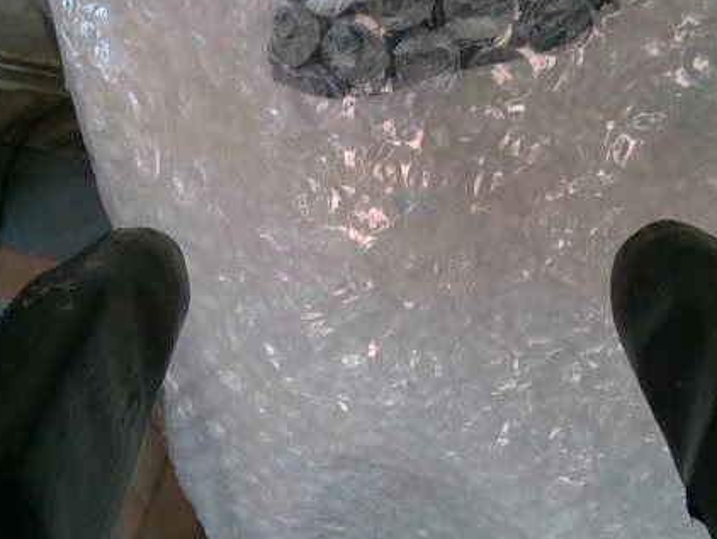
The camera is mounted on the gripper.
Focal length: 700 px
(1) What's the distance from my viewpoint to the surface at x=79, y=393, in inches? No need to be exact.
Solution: 3 inches
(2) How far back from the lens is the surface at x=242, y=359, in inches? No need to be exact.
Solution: 7 inches
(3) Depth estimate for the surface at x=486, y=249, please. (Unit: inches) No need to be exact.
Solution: 5 inches
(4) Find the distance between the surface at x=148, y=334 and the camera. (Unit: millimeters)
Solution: 91 millimeters
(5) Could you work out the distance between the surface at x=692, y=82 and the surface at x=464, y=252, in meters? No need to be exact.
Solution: 0.05 meters
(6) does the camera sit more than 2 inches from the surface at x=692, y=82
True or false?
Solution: true
